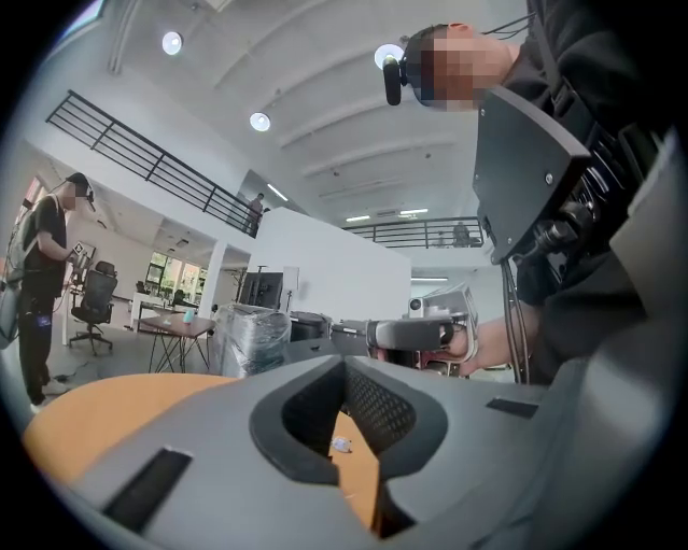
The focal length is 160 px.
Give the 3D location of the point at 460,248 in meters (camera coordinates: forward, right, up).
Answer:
(4.289, 3.544, 0.804)

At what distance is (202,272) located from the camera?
8.044 meters

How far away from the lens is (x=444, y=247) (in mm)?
4827

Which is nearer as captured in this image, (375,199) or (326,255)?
(326,255)

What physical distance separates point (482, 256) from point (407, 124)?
5.053 m

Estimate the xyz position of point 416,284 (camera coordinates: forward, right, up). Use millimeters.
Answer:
(5910, 2763, -380)

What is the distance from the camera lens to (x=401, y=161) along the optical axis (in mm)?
5633

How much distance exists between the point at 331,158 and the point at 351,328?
7087 mm

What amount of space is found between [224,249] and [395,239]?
5.837m

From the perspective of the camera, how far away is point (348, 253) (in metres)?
3.703

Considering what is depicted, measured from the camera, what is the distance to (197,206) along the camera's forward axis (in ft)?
12.053

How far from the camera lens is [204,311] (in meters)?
4.059

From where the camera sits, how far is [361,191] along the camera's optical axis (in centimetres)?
765.0

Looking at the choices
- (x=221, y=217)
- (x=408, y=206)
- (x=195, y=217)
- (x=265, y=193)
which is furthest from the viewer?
(x=408, y=206)

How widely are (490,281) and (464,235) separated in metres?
2.196

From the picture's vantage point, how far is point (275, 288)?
372.9 centimetres

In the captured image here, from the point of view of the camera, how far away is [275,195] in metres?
7.341

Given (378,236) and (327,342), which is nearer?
(327,342)

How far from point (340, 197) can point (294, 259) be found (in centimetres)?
563.6

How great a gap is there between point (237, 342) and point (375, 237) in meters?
5.389

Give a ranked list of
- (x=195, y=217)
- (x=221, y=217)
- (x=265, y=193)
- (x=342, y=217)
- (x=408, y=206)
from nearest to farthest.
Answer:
1. (x=195, y=217)
2. (x=221, y=217)
3. (x=265, y=193)
4. (x=408, y=206)
5. (x=342, y=217)

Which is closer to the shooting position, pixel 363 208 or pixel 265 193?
pixel 265 193

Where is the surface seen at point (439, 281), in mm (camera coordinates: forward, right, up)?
(5468, 3524, -253)
